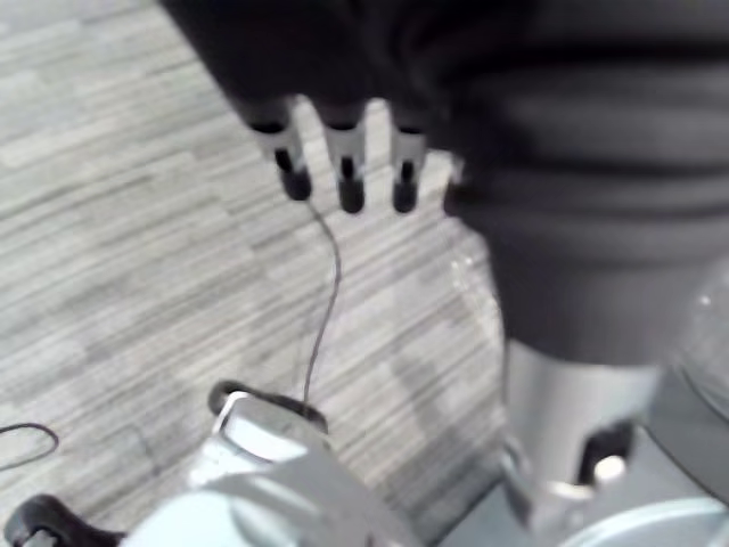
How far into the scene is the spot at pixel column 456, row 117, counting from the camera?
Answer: Approximately 6.2 centimetres.
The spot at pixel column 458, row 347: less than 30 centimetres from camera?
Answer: No
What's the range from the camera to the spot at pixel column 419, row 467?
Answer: It's roughly 59.8 centimetres from the lens.
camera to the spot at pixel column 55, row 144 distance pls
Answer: Around 54.1 centimetres.
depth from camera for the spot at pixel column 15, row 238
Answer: Roughly 50.4 centimetres.
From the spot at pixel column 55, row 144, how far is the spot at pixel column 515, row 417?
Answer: Just about 74.6 centimetres.
